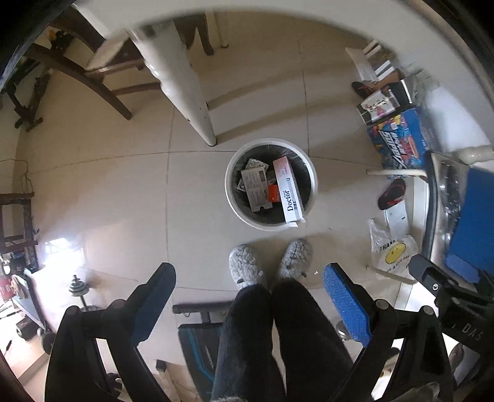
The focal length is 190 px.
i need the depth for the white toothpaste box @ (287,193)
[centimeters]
Estimated at 50.1 centimeters.
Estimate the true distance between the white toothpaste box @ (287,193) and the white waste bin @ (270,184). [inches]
Straight line: 4.4 inches.
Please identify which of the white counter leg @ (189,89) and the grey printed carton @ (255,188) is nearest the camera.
The white counter leg is closest.
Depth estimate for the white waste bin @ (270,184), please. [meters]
Somewhere near 0.600 meters.
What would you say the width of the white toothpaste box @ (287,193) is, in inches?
Roughly 2.0 inches.
